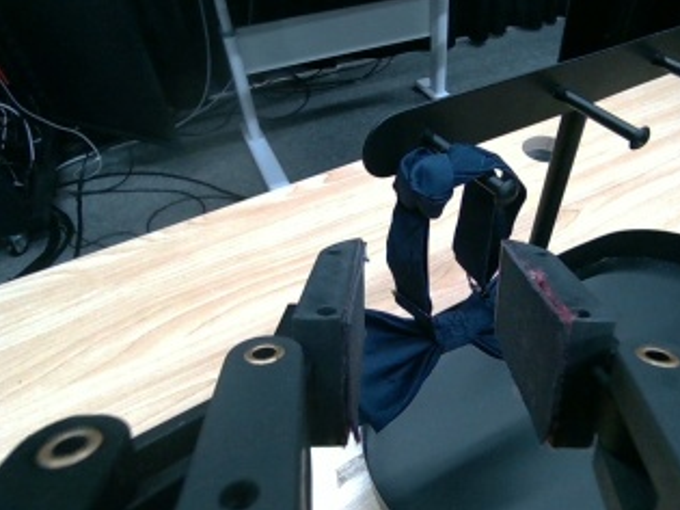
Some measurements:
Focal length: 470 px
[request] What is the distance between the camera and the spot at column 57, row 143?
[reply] 64.6 in
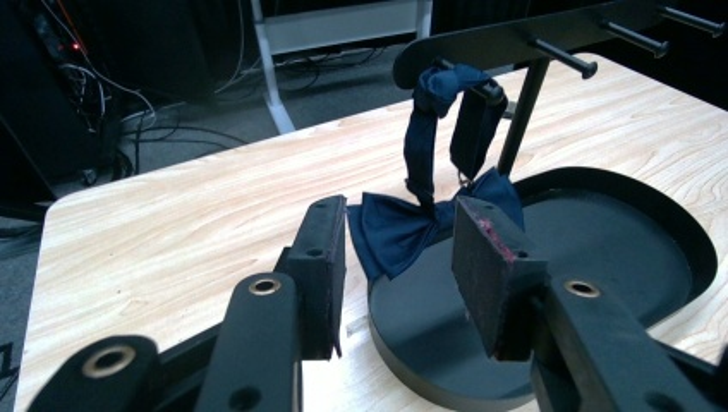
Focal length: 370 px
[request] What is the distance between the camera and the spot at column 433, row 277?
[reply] 12.3 in
